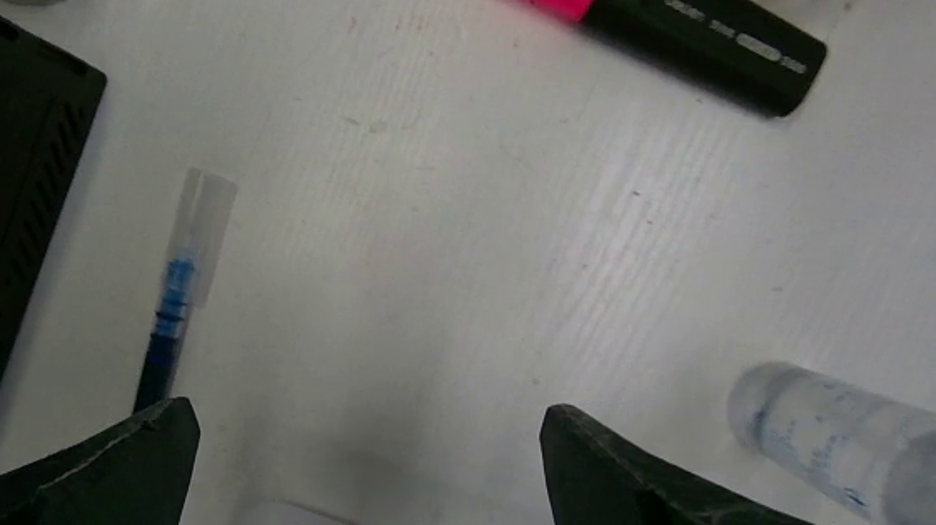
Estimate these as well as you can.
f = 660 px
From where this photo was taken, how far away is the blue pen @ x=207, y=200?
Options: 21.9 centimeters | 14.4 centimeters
21.9 centimeters

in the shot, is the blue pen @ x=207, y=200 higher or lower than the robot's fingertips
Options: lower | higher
higher

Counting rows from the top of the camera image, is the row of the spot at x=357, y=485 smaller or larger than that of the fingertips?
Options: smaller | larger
larger

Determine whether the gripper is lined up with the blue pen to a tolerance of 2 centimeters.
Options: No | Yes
No

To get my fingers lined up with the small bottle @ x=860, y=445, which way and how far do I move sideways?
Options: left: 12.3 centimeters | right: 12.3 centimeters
right: 12.3 centimeters

